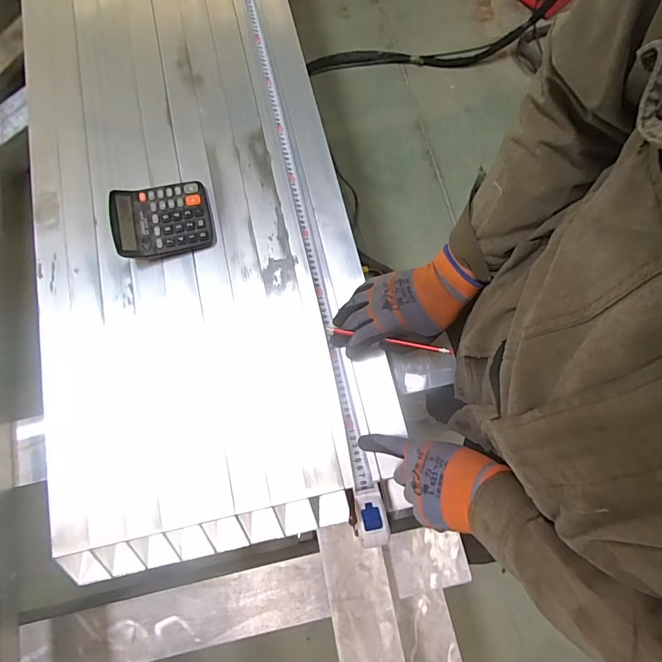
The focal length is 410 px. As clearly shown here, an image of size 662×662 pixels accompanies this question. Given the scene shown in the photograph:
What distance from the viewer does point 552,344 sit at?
0.274 metres

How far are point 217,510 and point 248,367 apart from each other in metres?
0.206

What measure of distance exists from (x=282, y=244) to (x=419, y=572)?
1.950ft

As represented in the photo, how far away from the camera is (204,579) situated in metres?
0.717

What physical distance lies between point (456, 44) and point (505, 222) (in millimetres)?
1591

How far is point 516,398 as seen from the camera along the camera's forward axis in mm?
294

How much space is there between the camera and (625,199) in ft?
0.712

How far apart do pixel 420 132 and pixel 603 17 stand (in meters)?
1.385

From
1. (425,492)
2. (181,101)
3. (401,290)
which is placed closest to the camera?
(425,492)

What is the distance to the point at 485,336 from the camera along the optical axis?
439 mm

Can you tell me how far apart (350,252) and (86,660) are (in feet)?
2.631

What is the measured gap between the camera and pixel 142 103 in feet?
2.281

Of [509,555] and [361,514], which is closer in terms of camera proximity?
[509,555]

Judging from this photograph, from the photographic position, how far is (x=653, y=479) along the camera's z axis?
0.229 m

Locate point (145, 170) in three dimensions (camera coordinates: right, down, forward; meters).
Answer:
(-0.303, -0.262, 0.666)

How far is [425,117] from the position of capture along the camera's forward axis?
158.9cm

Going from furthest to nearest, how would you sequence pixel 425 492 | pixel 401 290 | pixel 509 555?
pixel 401 290, pixel 425 492, pixel 509 555

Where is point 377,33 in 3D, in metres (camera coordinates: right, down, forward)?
(0.184, -1.192, 1.637)

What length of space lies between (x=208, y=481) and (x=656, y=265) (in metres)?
0.564

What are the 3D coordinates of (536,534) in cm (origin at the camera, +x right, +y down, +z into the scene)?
(18.3, 18.1, 37.5)

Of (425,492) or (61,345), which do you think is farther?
(61,345)

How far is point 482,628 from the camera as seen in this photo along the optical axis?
1.232m

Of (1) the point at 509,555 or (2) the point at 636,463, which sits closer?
(2) the point at 636,463
